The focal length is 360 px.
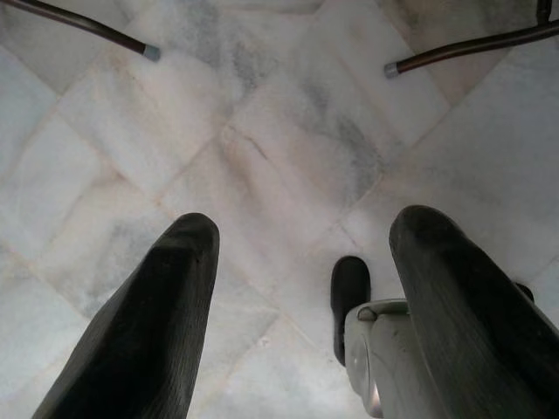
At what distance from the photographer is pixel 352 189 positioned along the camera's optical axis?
64.1 cm

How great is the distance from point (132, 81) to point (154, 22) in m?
0.12

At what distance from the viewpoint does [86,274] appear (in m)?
0.66

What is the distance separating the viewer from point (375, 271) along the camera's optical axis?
635mm

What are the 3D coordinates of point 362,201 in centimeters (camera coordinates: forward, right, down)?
(63.9, 14.5, -1.8)

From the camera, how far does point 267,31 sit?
0.65 metres

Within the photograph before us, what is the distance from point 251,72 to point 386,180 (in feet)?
1.04

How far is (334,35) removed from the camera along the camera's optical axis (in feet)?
2.13

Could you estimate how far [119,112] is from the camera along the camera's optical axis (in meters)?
0.66

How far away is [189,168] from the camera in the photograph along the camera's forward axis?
654 mm

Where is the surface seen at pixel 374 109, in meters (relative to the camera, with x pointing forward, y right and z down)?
(0.643, 0.167, -0.186)

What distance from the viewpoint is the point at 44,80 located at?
2.188 feet

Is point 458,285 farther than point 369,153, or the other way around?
point 369,153

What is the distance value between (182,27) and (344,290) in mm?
569

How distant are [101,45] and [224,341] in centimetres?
60.2

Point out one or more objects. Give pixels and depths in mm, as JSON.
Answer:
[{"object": "tiled floor", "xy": [262, 131], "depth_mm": 650}]

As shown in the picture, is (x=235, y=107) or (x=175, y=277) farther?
(x=235, y=107)
